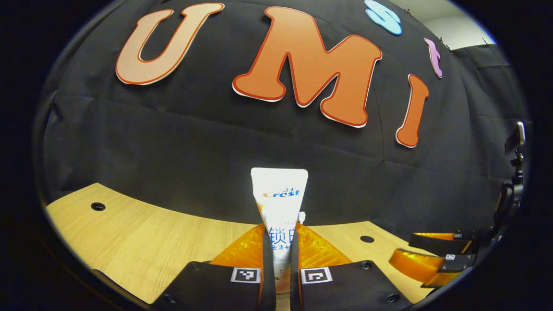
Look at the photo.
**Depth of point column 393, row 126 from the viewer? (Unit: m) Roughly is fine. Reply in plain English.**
In camera coordinates, point column 393, row 126 has a depth of 0.47 m.

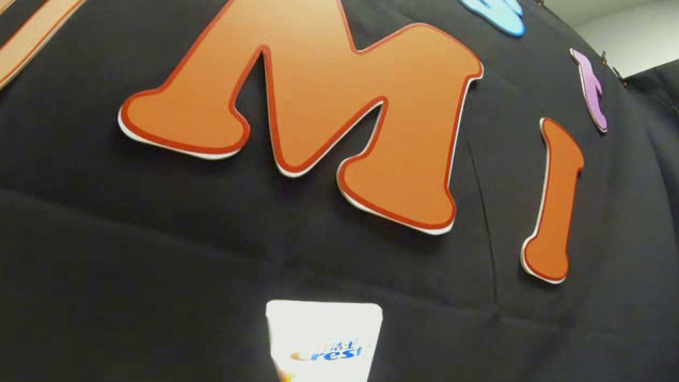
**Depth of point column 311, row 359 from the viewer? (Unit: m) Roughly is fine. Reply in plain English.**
In camera coordinates, point column 311, row 359 has a depth of 0.10 m.

